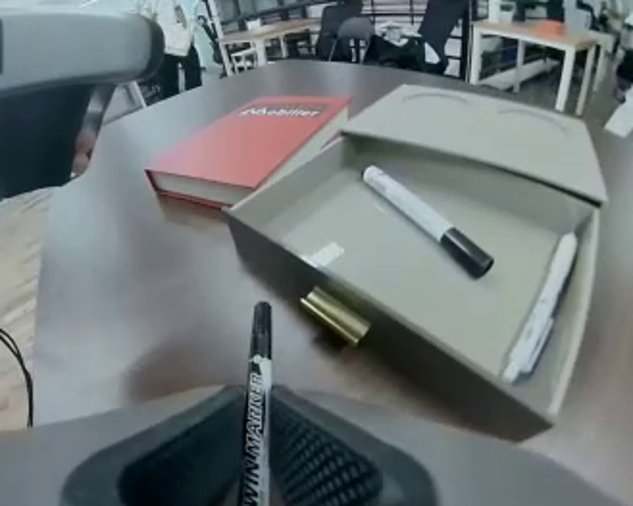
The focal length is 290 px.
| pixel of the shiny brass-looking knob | (335, 318) |
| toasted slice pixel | Not in this picture. |
